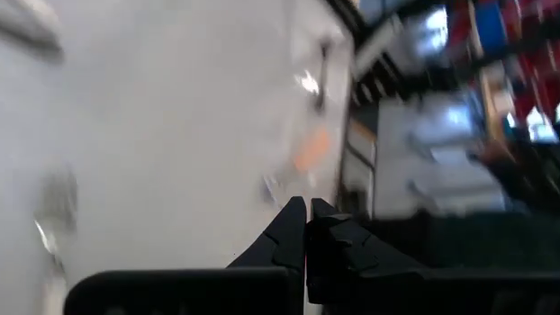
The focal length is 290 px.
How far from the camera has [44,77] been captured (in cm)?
25.5

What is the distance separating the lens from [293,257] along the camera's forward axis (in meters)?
0.063

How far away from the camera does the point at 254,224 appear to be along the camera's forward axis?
1.339 ft

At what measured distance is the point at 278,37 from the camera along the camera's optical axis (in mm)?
535

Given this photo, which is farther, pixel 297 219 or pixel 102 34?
pixel 102 34

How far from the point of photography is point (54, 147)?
0.251m

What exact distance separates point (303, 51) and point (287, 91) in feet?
0.398

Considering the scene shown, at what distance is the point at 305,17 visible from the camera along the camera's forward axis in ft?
2.063

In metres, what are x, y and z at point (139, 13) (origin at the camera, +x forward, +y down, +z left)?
(0.335, -0.167, 0.163)

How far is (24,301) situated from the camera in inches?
8.54

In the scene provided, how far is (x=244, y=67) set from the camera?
45.3 centimetres

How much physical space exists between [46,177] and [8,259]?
66 millimetres

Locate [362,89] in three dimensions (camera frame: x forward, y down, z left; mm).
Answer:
(893, -208, -252)

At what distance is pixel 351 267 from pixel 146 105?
0.319 metres

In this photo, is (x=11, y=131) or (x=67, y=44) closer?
(x=11, y=131)

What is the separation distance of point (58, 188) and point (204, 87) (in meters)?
0.206

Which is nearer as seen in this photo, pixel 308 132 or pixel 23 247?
pixel 23 247

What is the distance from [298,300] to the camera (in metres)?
0.050

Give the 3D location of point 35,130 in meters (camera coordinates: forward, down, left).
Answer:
(0.244, -0.023, 0.206)

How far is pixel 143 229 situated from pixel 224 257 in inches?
4.29

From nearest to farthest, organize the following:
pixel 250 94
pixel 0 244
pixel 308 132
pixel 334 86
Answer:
pixel 0 244 < pixel 250 94 < pixel 308 132 < pixel 334 86

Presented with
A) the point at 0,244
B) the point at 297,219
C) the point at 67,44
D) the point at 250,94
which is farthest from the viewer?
the point at 250,94

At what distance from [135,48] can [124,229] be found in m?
0.198
